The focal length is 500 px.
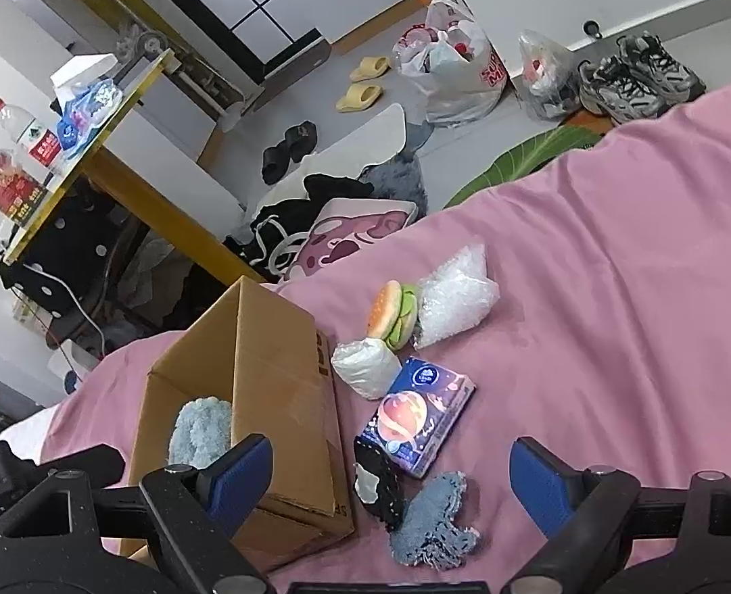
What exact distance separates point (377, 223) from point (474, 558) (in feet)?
3.175

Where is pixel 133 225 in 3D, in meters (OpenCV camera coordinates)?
(-0.698, -0.221, 1.390)

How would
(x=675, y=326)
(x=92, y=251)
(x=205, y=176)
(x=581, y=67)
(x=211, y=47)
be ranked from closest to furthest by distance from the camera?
1. (x=675, y=326)
2. (x=581, y=67)
3. (x=92, y=251)
4. (x=205, y=176)
5. (x=211, y=47)

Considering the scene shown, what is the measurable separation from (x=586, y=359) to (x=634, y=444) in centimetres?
6.1

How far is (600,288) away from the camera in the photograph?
27.7 centimetres

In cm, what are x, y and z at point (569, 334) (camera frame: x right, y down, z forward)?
(12.3, 2.2, 28.5)

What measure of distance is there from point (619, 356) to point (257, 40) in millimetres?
3103

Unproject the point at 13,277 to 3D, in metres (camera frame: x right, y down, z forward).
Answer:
(-1.021, -0.070, 1.198)

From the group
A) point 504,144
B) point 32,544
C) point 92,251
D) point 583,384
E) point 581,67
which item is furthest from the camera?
point 92,251

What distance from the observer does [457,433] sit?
303 millimetres

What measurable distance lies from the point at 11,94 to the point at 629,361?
1.720 metres

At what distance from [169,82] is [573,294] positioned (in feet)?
9.381

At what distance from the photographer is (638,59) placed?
0.875 m

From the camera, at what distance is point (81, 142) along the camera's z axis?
2.391ft

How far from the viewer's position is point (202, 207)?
174.0 centimetres

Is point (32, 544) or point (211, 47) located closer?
point (32, 544)

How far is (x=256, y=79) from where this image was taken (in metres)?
2.949

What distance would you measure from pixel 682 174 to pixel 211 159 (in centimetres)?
265.5

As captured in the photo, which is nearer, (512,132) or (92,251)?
(512,132)

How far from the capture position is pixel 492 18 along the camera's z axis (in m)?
1.083

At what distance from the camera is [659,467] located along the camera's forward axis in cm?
20.3

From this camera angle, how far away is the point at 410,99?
5.173 ft

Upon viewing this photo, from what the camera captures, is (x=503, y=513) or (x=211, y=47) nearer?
(x=503, y=513)
